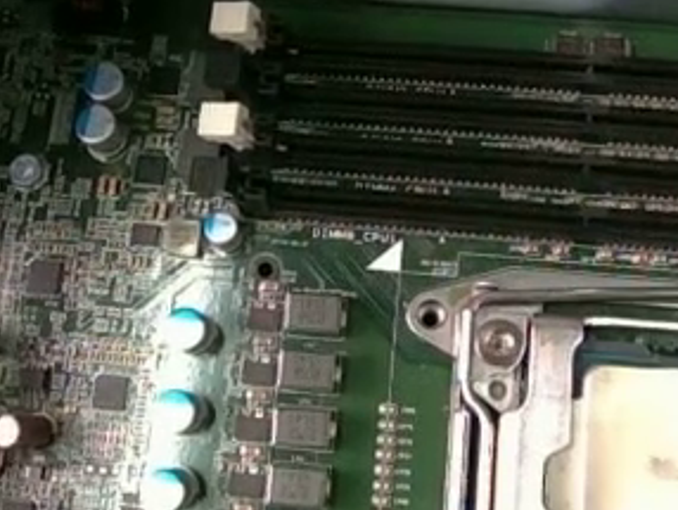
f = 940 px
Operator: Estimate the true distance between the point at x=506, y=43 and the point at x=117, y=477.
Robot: 11.2 cm
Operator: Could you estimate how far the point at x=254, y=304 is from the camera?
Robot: 18.0 cm
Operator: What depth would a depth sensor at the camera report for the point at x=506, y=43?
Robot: 18.7 cm
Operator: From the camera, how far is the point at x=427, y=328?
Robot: 17.7 cm
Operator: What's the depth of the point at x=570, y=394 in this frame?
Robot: 16.6 cm
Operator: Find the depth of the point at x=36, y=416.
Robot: 17.6 cm
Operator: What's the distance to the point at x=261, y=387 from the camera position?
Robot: 17.6 cm
